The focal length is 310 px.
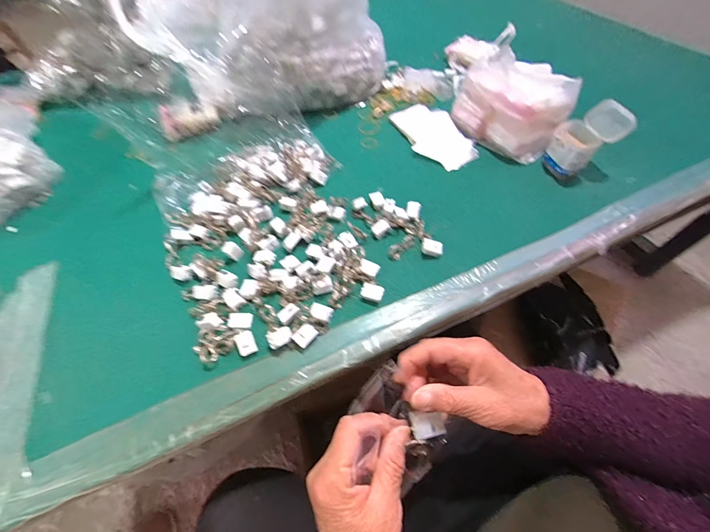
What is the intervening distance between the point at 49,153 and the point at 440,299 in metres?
0.847

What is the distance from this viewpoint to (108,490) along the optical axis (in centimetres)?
79.6

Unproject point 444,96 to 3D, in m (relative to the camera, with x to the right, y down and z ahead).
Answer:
(0.202, -0.384, 0.691)

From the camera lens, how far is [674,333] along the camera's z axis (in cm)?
96.0

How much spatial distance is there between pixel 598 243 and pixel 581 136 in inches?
7.83

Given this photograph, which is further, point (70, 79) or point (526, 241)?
point (70, 79)

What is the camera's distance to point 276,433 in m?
0.845

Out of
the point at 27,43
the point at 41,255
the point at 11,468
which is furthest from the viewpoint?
the point at 27,43

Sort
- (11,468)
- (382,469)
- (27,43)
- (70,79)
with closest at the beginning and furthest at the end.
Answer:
1. (382,469)
2. (11,468)
3. (70,79)
4. (27,43)

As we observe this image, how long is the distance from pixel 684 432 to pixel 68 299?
719 mm

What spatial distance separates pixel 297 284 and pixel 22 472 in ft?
1.189

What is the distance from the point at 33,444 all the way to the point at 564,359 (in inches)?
35.29

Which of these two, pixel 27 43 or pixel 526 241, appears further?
pixel 27 43

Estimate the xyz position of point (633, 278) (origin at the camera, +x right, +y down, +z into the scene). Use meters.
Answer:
(0.970, 0.044, 1.065)

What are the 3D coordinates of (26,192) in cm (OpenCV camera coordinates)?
(-60.3, -13.6, 56.2)

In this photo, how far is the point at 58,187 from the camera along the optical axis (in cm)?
60.1

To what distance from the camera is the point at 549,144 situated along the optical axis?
53.8cm

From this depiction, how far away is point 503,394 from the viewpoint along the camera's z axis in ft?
0.802

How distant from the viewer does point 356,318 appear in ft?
1.354

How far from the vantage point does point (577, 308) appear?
73.1 cm

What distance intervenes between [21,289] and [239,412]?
411mm

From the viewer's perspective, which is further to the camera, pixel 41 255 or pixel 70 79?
pixel 70 79

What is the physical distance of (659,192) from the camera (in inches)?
21.70
